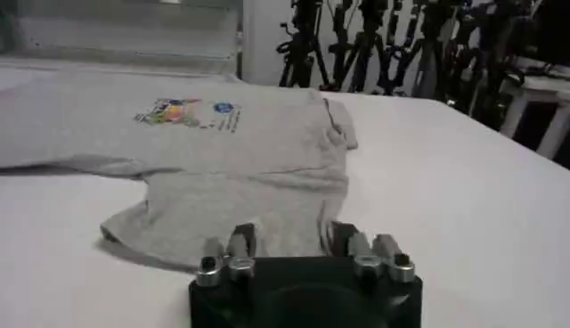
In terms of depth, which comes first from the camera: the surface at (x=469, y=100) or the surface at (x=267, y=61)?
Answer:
surface at (x=469, y=100)
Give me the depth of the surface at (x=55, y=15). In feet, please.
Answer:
4.0
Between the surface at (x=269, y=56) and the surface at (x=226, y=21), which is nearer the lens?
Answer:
surface at (x=226, y=21)
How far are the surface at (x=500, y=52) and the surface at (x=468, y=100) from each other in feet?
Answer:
0.7
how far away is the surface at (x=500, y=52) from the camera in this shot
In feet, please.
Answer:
3.8
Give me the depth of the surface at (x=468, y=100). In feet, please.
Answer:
4.1
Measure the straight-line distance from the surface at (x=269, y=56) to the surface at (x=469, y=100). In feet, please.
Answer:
3.1
